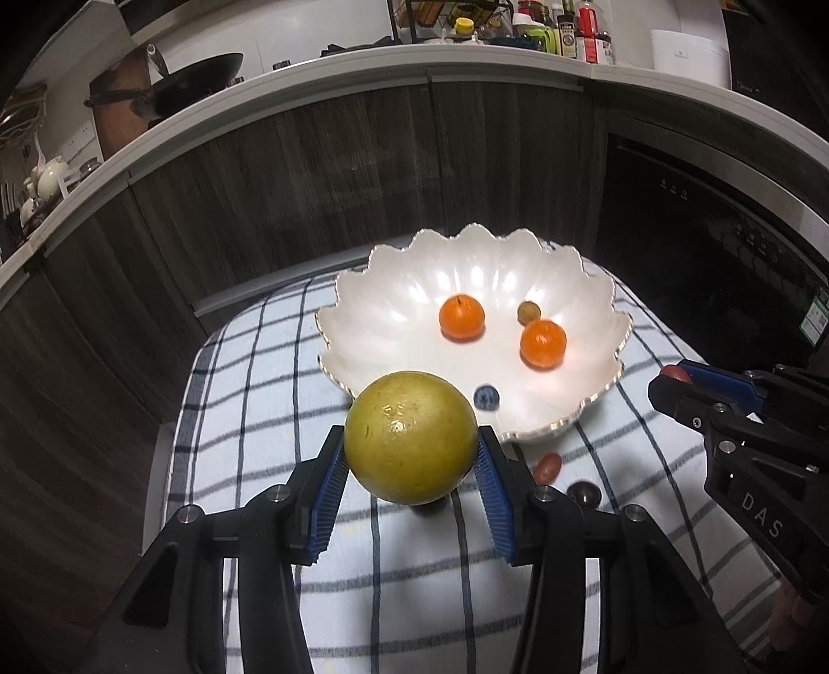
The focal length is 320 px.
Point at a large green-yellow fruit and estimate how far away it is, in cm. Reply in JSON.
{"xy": [410, 440], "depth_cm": 9.0}
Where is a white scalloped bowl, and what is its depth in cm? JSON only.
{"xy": [381, 326], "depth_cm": 34.2}
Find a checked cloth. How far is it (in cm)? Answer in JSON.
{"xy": [404, 593], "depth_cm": 17.2}
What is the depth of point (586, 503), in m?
0.180
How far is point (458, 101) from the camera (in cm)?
44.7
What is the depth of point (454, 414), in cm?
9.7
